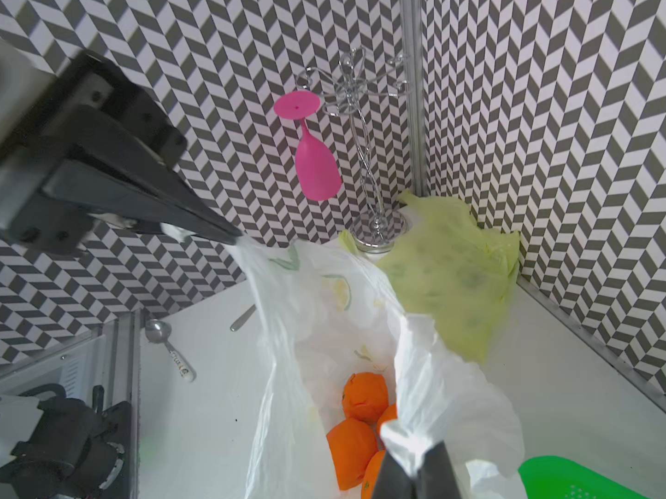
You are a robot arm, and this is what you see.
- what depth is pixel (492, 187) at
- 55.6cm
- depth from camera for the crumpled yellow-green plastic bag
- 58.6cm
